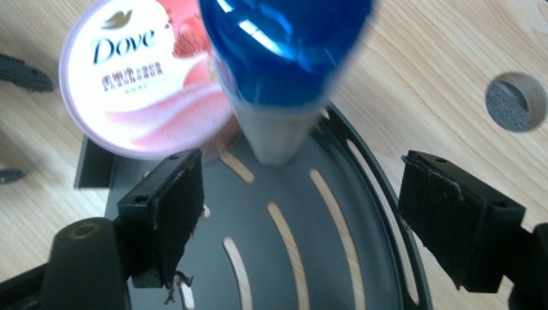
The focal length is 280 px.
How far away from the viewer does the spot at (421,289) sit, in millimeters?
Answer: About 165 mm.
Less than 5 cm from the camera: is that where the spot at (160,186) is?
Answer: No.
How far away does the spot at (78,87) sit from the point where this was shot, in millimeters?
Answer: About 142 mm.
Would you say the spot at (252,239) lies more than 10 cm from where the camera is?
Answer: Yes.
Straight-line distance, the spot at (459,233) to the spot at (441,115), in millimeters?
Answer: About 175 mm.
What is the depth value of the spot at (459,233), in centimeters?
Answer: About 7.3 cm.
